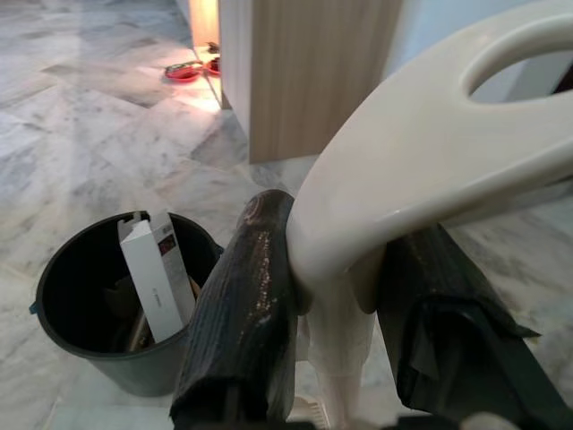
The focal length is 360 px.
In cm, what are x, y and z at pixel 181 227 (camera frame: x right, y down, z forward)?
(-21.2, 2.9, 71.9)

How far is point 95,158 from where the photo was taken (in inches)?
49.31

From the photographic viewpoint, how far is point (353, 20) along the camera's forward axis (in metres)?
1.075

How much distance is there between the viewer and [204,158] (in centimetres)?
130.1

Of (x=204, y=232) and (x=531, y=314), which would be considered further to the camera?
(x=531, y=314)

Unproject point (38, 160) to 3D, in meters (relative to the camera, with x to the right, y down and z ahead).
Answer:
(-0.844, -0.174, 1.215)

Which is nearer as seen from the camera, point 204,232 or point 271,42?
point 204,232

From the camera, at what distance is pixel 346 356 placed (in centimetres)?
10.4

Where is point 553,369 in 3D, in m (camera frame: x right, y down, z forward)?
(0.631, 0.374, 0.866)

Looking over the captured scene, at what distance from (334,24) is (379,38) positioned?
174 mm

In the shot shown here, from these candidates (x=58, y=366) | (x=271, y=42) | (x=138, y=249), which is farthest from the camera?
(x=271, y=42)

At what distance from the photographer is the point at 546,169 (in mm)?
65

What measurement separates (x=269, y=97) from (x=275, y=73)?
2.97 inches

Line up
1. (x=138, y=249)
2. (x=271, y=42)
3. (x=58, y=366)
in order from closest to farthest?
(x=138, y=249) → (x=58, y=366) → (x=271, y=42)

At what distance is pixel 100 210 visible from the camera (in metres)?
1.086

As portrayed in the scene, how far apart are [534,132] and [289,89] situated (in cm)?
115.1

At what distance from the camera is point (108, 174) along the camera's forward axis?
1.200m

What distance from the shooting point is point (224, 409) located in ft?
0.241

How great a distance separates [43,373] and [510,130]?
997mm

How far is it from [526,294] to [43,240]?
4.423 feet

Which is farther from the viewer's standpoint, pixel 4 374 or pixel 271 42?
pixel 271 42

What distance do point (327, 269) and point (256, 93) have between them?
1.129 meters

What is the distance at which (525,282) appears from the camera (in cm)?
104.0
